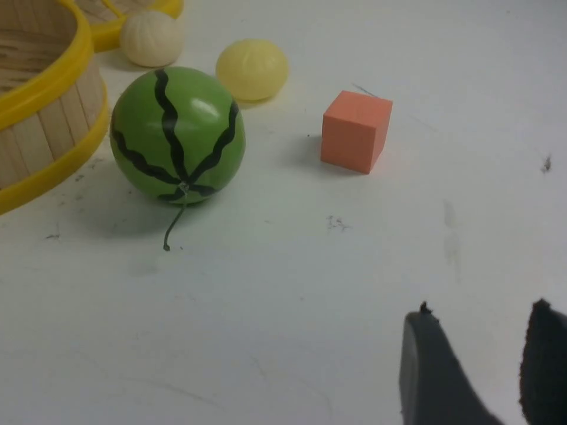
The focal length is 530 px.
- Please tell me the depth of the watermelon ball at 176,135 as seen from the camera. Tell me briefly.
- About 27.6 centimeters.
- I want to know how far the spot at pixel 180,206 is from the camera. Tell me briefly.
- 32.0 centimeters from the camera.
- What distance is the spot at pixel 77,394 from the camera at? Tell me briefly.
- 23.2 centimeters.
